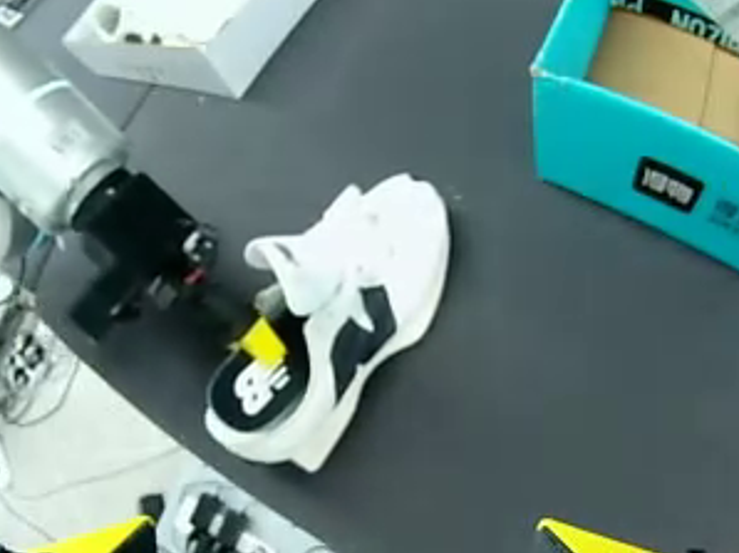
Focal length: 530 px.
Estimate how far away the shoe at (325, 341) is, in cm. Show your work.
Actual span ≈ 23.9 cm
Edges: (293, 462), (365, 193)
Span in the image = √((365 − 293)² + (462 − 193)²) = 278 px
Depth = focal length × actual span ÷ span in the image = 530 × 23.9 ÷ 278 = 45.6 cm
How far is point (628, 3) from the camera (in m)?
0.460
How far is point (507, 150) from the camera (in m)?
0.493
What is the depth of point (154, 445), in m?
1.439
